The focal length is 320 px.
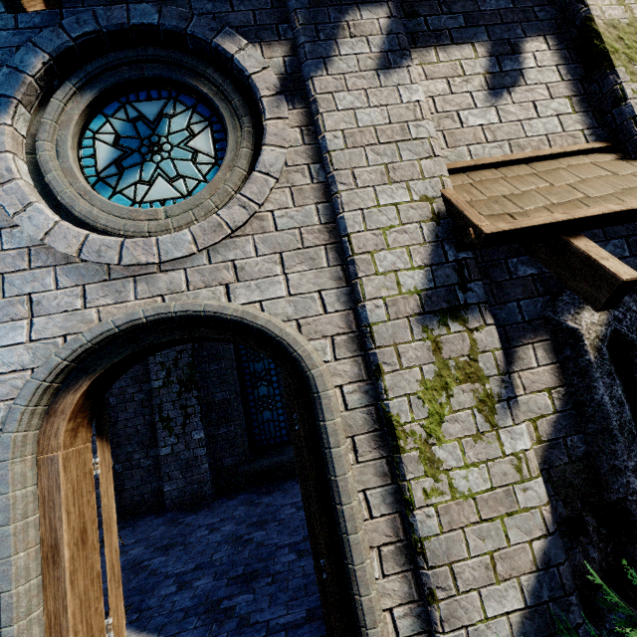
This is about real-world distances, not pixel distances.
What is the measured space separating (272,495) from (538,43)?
26.1 ft

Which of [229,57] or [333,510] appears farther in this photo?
[229,57]

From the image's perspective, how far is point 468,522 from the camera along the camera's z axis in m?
2.18

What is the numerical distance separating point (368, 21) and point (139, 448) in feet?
28.0

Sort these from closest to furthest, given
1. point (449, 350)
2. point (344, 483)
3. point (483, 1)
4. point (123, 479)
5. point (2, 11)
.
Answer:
1. point (344, 483)
2. point (449, 350)
3. point (2, 11)
4. point (483, 1)
5. point (123, 479)

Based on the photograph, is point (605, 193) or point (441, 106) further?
point (441, 106)

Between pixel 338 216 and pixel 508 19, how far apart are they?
3.06 meters

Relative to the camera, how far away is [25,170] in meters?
2.63

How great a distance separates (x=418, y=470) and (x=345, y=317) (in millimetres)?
1208

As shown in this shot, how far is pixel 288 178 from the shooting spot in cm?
270

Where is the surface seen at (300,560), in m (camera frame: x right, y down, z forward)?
(-0.23, 3.02, 3.97)

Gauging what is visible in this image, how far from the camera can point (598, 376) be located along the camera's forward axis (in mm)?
2520

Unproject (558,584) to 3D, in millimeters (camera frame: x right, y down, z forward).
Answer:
(1620, 1794, 2146)

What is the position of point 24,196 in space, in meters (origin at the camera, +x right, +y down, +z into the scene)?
(-2.27, -0.94, 2.46)

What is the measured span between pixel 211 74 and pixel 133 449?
7.57m

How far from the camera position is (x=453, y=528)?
7.11ft

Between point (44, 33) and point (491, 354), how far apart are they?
15.1 feet

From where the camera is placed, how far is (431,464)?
7.33 ft

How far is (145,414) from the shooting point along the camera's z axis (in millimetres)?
7469

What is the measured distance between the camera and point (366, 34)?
2914mm

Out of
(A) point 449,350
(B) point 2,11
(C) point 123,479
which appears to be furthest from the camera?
(C) point 123,479

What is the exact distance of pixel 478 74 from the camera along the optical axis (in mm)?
3184

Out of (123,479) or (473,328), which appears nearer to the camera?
(473,328)
